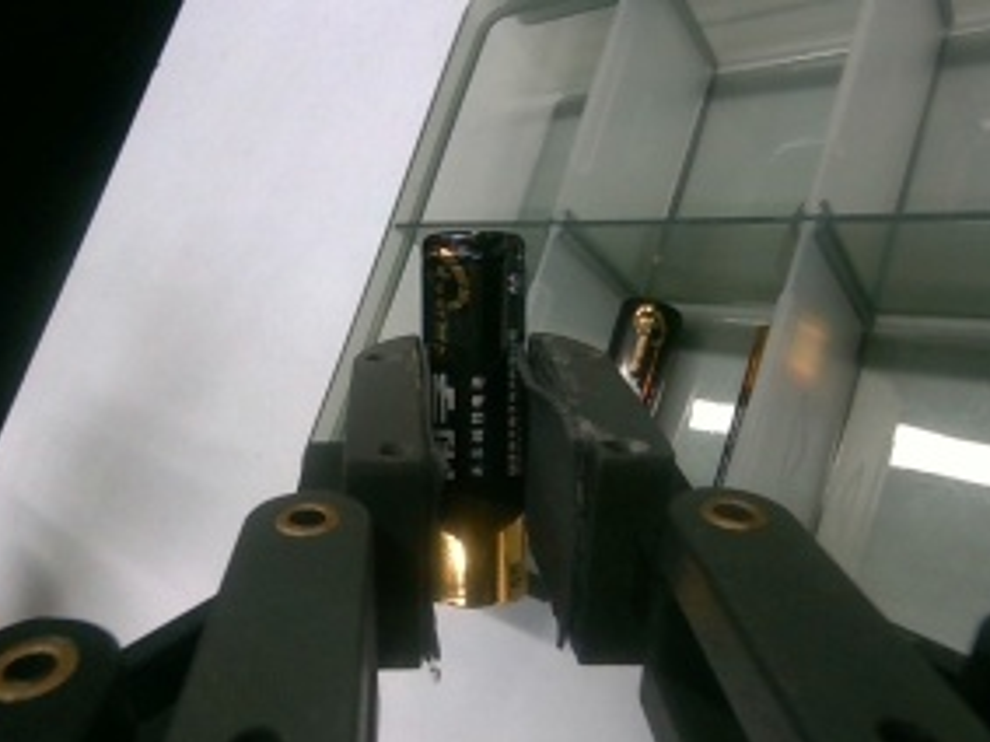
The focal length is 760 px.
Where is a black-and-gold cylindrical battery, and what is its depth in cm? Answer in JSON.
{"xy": [474, 334], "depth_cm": 10.2}
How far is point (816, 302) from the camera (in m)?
0.125
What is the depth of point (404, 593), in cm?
7.9
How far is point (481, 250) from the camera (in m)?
0.099
